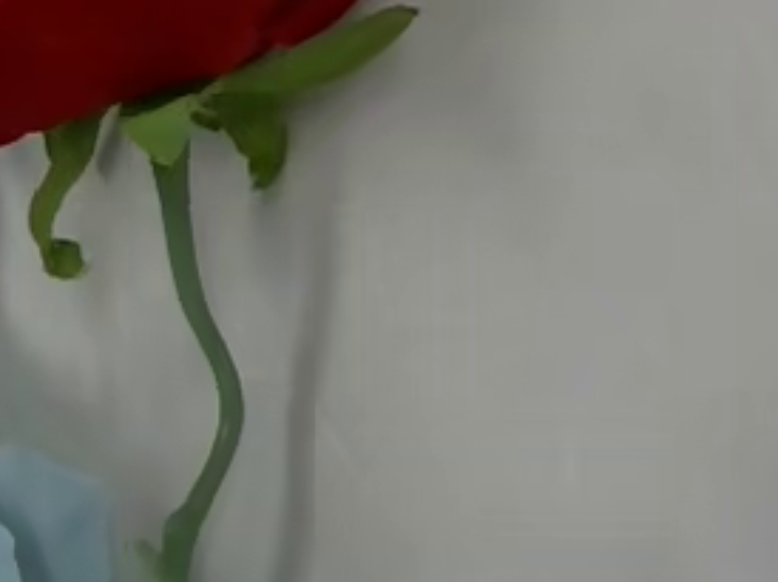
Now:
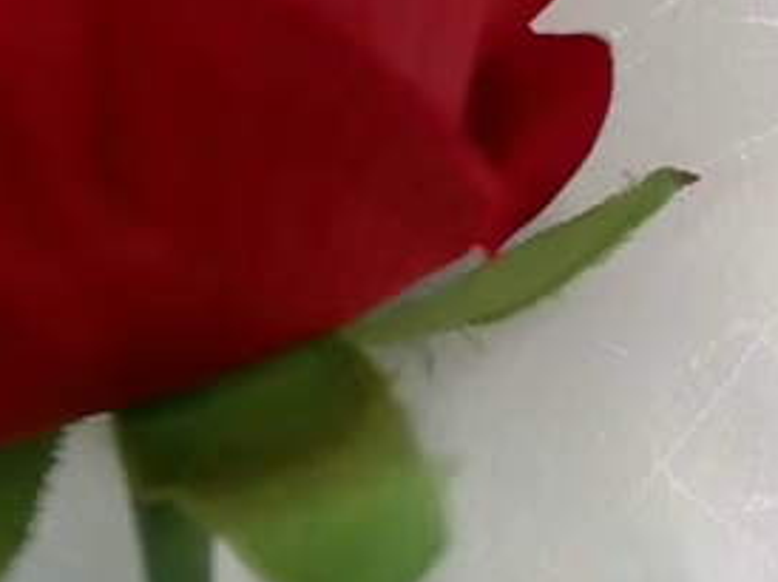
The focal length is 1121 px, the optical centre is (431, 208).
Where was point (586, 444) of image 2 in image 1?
[416, 159]
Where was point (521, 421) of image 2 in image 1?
[382, 148]
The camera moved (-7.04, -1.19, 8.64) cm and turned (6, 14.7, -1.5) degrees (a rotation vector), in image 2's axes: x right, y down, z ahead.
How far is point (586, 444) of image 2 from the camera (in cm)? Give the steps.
In image 1: (416, 159)
Lens distortion: small
With the camera's turn undone = (416, 159) rotated by (-6, -14.7, 1.5) degrees = (120, 273)
Disparity in x = 120 - 586 = -466 px
Pixels from centre = 120 - 431 = -311 px
Depth = (focal length · move right - pixels from centre · move ahead) / disparity = (1121 · (-7.04) - (-311) · 8.64) / (-466) = (-7891.84 - (-2687.04)) / (-466) = -5204.8 / (-466) = 11.2 cm
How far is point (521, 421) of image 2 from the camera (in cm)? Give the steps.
In image 1: (382, 148)
Lens distortion: small
With the camera's turn undone = (382, 148) rotated by (-6, -14.7, 1.5) degrees = (84, 261)
Disparity in x = 84 - 521 = -437 px
Pixels from centre = 84 - 431 = -347 px
Depth = (focal length · move right - pixels from centre · move ahead) / disparity = (1121 · (-7.04) - (-347) · 8.64) / (-437) = (-7891.84 - (-2998.08)) / (-437) = -4893.76 / (-437) = 11.2 cm
